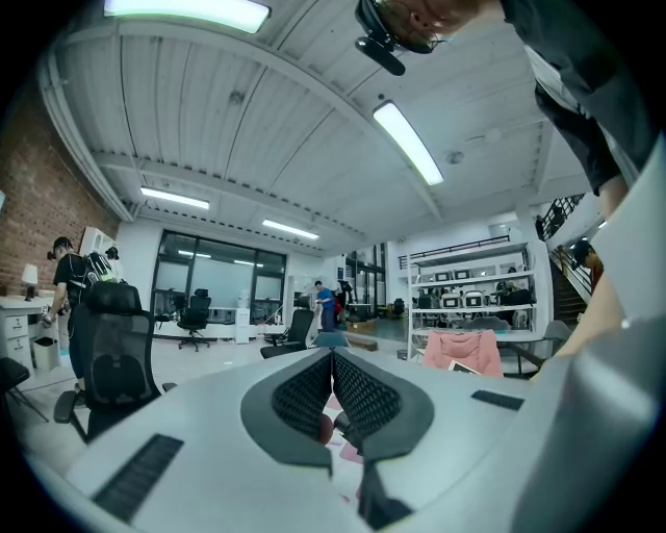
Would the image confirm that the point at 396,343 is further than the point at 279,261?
No

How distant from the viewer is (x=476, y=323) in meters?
2.145

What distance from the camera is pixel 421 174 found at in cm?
153.5

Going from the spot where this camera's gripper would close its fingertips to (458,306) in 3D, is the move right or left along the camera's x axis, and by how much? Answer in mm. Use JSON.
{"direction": "right", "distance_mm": 2000}

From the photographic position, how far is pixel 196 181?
175.7 centimetres

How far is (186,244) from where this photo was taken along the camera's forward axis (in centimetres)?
322.2

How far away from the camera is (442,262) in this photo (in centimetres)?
301.0

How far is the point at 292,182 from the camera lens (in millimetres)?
2306

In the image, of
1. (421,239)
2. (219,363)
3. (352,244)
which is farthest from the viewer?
(421,239)

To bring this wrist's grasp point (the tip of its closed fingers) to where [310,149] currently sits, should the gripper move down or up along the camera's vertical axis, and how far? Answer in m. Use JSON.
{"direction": "up", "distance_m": 1.565}

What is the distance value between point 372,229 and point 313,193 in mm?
1869

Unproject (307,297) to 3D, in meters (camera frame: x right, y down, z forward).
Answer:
(-0.392, 0.439, 2.410)

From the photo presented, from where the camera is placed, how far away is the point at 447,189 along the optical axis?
213.9 cm

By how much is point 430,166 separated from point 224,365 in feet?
13.306

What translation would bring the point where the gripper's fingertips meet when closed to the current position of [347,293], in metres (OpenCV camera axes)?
(0.527, 0.844, 5.703)

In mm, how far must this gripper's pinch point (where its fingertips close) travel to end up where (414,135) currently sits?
1739

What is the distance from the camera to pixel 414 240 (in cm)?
745.9

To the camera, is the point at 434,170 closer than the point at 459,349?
No

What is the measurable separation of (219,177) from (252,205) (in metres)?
0.937

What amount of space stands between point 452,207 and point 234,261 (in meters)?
5.493

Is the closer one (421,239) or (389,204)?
(389,204)

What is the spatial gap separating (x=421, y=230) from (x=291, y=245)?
3.782 metres

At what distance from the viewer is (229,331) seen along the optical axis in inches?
136.92

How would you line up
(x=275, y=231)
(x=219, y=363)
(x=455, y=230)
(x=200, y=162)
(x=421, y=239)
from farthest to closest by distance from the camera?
(x=421, y=239), (x=455, y=230), (x=275, y=231), (x=219, y=363), (x=200, y=162)

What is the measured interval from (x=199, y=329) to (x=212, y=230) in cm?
251.3

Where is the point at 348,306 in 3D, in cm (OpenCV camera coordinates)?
(55.9, 136.7, 561.8)

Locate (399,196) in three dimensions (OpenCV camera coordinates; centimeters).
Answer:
(116.8, -128.6, 250.8)
